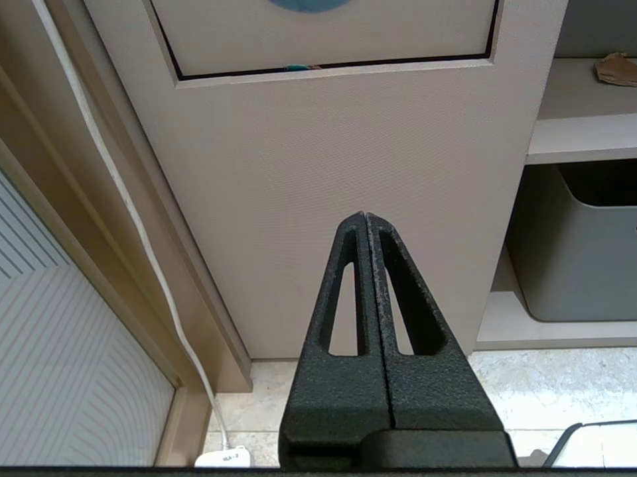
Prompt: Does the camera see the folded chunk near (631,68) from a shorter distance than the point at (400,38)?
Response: No

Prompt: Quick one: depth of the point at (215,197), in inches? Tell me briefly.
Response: The estimated depth of the point at (215,197) from the camera is 21.7 inches.

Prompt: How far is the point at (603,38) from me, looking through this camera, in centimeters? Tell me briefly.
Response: Along the camera's viewing axis, the point at (603,38) is 57.3 centimeters out.

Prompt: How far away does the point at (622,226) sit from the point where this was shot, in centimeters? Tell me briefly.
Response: Relative to the camera, the point at (622,226) sits at a depth of 57.5 centimeters.

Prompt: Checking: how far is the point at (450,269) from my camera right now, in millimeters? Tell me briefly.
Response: The point at (450,269) has a depth from the camera of 613 millimeters.

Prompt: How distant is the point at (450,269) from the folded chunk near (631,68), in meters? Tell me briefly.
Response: The Euclidean distance from the folded chunk near (631,68) to the point at (450,269) measures 0.353 meters.

